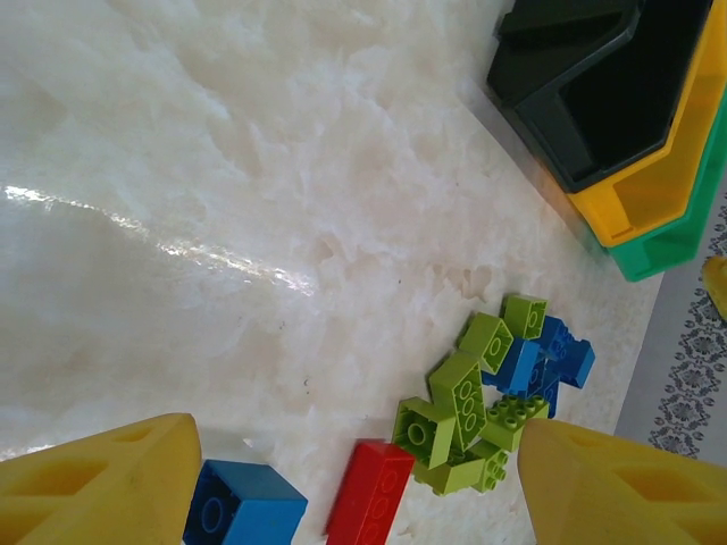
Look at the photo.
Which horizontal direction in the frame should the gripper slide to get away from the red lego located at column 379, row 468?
Left
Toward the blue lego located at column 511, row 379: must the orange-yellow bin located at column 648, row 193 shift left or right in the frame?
Left
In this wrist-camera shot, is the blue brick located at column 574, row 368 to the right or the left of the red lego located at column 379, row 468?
Right
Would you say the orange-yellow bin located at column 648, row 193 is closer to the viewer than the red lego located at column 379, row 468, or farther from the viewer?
Farther
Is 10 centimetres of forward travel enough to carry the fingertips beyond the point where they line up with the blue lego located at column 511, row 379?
No
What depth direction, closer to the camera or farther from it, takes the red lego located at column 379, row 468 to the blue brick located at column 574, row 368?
Farther
